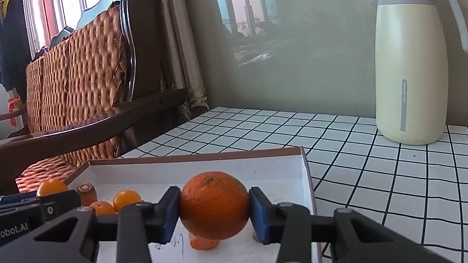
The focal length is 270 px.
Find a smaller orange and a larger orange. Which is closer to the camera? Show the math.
Smaller orange: at (102, 207), depth ≈ 29.2 cm
Larger orange: at (214, 200), depth ≈ 12.0 cm
Depths: 12.0 < 29.2
Closer to the camera: larger orange
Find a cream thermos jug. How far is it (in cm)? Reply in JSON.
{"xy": [411, 43], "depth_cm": 29.3}
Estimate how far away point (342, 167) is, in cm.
33.6
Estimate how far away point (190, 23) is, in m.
0.704
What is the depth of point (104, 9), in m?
0.765
